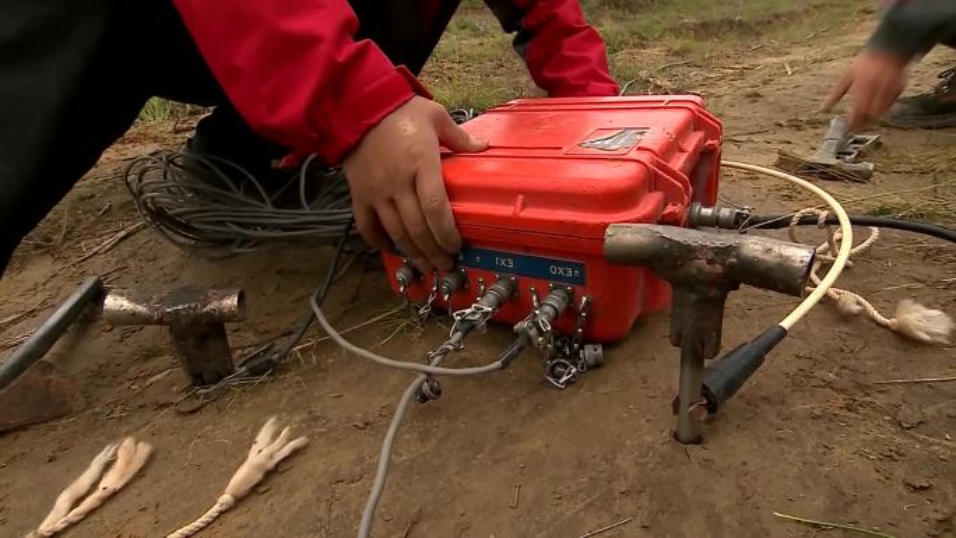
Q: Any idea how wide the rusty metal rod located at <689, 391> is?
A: ~0.7 inches
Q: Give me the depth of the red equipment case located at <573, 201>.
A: ~28.2 inches
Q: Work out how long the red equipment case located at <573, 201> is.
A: ~12.4 inches
